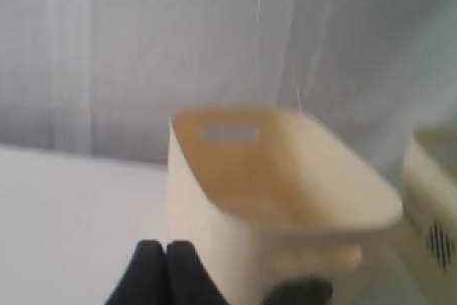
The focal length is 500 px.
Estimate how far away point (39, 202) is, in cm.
65.7
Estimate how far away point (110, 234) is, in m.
0.61
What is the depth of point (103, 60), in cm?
72.7
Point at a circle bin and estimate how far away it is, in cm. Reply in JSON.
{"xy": [286, 217], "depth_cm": 61.0}
